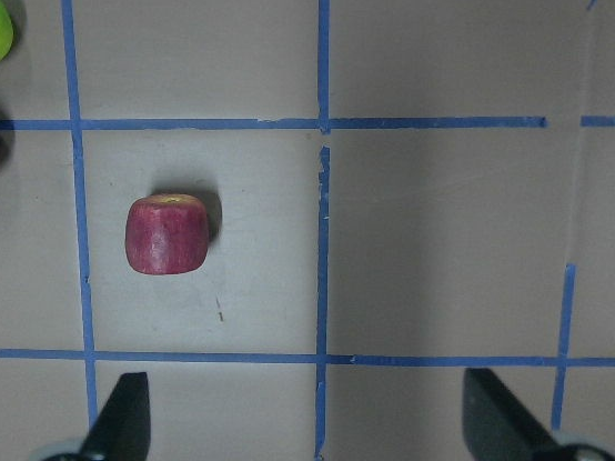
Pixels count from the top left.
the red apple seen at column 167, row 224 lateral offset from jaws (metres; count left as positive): 0.096
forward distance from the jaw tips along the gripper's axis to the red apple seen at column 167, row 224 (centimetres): 28.0
